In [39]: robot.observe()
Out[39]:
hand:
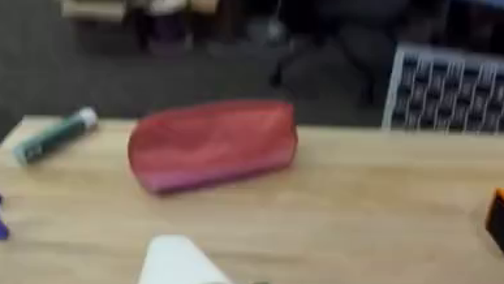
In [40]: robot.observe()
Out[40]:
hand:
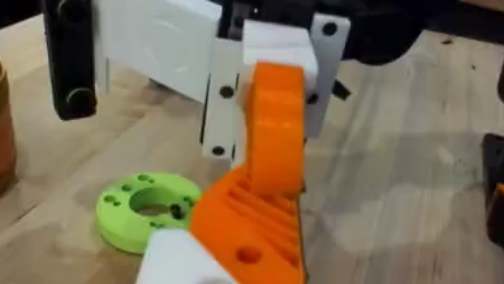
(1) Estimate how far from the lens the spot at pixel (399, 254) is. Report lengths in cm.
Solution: About 39 centimetres
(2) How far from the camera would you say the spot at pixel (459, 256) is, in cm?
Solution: About 40 centimetres
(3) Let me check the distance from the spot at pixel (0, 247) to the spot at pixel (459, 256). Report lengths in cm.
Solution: About 37 centimetres
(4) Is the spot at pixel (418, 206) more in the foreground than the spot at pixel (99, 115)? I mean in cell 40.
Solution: Yes
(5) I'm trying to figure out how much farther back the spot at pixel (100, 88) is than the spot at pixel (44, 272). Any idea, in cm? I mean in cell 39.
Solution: About 228 centimetres
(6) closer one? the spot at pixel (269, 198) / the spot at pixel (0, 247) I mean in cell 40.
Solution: The spot at pixel (269, 198)
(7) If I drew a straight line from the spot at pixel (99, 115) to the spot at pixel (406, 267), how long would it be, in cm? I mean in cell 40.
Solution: About 37 centimetres
